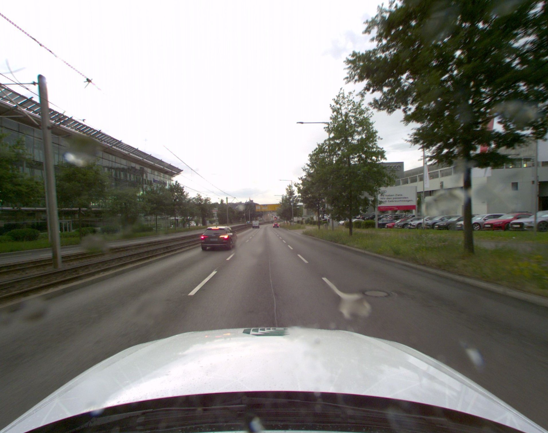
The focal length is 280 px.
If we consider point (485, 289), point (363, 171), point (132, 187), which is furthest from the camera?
point (132, 187)

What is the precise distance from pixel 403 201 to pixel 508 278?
38659mm

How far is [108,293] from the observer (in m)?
6.07

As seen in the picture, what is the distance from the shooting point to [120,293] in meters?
6.06

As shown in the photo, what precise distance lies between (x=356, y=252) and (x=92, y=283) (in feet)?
37.8

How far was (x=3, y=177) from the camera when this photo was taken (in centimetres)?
1999

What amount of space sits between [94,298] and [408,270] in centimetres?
855

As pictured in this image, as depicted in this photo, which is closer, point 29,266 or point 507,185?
point 29,266

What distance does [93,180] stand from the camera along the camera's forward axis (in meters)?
32.0

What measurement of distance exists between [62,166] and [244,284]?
34.9 m

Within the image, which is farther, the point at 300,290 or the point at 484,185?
the point at 484,185

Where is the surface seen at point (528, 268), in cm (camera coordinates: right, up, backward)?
(565, -115, -641)

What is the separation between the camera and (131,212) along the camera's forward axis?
41.7m

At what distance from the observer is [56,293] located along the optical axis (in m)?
5.83

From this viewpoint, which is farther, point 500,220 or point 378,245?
point 500,220

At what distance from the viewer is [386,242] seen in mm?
14142

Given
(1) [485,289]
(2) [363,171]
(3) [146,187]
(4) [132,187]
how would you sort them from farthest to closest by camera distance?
(3) [146,187]
(4) [132,187]
(2) [363,171]
(1) [485,289]

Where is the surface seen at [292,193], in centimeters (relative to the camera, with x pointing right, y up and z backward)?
(458, 566, -7100)

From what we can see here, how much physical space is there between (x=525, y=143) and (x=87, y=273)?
532 inches

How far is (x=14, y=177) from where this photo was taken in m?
20.7

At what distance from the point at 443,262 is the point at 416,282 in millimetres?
2062

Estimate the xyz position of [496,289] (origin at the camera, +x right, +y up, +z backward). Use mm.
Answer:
(4693, -1530, -6067)

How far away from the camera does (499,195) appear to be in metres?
58.2
